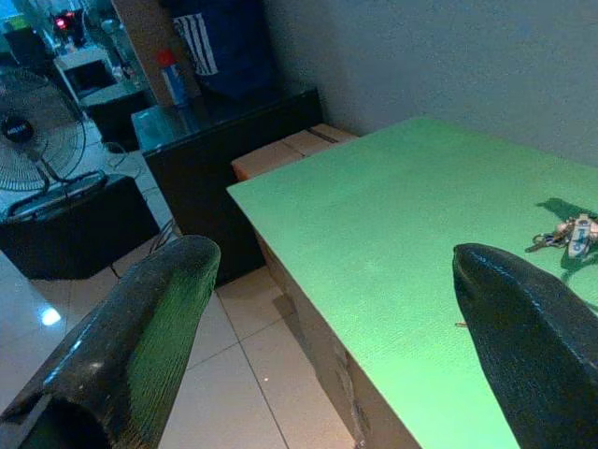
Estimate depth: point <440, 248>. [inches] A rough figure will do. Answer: That's 18 in.
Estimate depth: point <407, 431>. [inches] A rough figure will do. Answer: That's 12 in.
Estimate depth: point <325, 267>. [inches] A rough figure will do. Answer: That's 18 in.
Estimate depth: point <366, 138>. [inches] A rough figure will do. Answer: That's 30 in.
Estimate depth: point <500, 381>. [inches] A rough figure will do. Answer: That's 3 in.
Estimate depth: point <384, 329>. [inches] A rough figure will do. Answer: That's 15 in.
